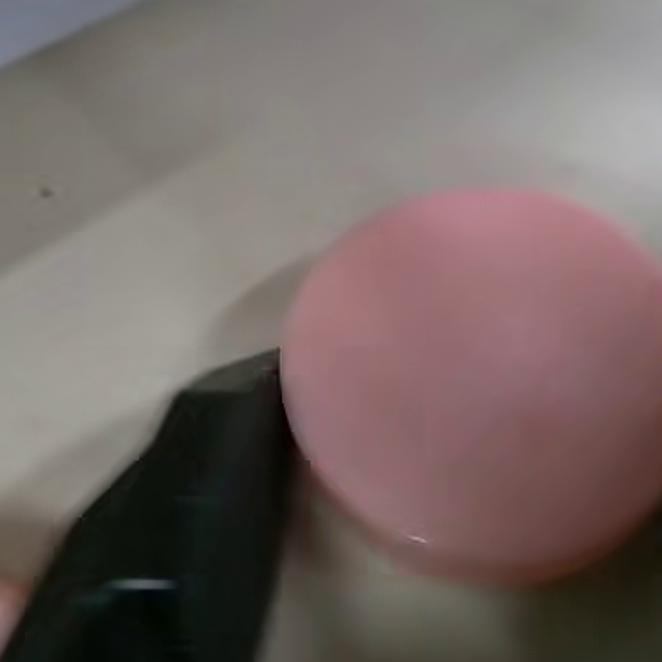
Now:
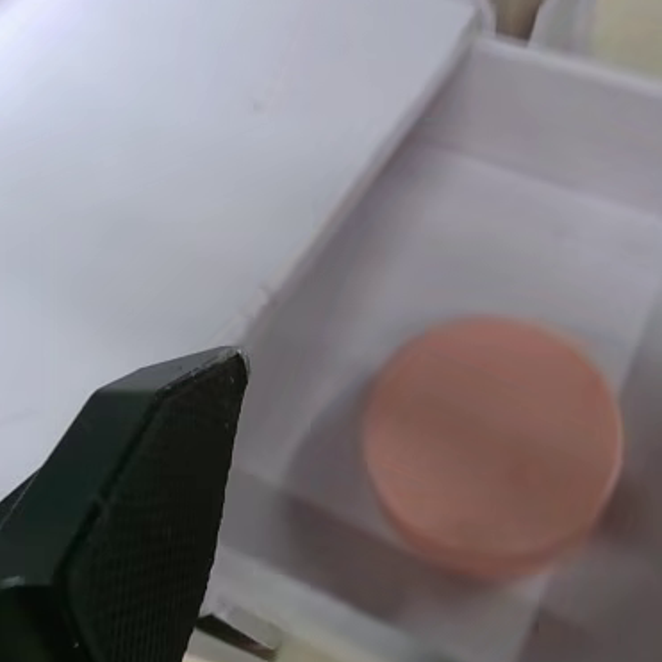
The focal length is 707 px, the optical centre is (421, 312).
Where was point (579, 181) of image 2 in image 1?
out of view
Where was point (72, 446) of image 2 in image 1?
on the gripper
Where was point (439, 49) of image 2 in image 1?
out of view
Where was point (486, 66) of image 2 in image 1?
out of view
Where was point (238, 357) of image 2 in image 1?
on the gripper
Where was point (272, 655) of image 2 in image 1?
out of view
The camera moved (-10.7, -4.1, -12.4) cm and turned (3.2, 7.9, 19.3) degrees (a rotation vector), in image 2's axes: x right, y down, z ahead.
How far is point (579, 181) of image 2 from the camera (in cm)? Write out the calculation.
Match in image 1: out of view, so can't triangulate
Depth ≈ 19.3 cm
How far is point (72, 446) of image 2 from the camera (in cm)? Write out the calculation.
Match in image 1: it moves with the camera, so can't triangulate
Depth ≈ 6.7 cm
